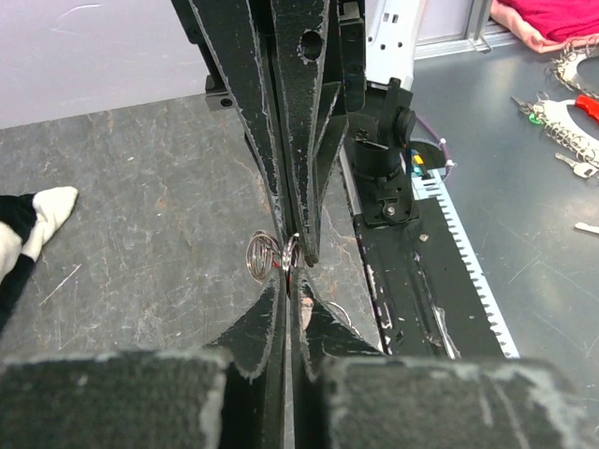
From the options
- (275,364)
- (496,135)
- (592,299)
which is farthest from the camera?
(496,135)

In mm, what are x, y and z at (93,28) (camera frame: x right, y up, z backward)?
(-346, 329, -670)

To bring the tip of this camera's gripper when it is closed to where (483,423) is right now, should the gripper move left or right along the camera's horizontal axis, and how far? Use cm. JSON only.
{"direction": "right", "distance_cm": 1.8}

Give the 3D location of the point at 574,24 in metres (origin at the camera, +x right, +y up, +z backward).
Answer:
(0.466, 0.339, -0.686)

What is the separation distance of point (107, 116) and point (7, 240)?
1.085 ft

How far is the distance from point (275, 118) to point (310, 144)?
1.6cm

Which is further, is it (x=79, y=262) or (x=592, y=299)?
(x=79, y=262)

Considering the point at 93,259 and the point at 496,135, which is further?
the point at 496,135

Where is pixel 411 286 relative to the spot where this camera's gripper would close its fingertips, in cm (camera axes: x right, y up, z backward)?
(13.2, -5.2, -31.5)

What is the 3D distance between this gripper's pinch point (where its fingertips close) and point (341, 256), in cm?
35.6

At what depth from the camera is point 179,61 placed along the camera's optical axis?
0.734 m

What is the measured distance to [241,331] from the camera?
0.090m

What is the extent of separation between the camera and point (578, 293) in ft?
1.436

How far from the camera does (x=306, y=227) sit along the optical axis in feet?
0.505

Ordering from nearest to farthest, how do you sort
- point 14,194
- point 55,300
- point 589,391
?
1. point 589,391
2. point 55,300
3. point 14,194

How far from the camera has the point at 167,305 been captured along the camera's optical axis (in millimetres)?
486

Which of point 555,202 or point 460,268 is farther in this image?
point 555,202

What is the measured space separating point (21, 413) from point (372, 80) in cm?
46.4

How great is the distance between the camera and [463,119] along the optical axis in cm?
62.1

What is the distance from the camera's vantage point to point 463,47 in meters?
0.734

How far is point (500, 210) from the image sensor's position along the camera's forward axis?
0.513m

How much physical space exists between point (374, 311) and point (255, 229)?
18.8 centimetres

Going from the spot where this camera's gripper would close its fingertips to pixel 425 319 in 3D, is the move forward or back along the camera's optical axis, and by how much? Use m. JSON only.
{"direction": "forward", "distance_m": 0.291}

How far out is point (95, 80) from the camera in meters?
0.743

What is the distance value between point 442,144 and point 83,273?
20.67 inches

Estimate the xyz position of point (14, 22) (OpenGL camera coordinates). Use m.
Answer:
(-0.465, 0.329, -0.648)

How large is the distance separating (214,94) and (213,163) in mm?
441
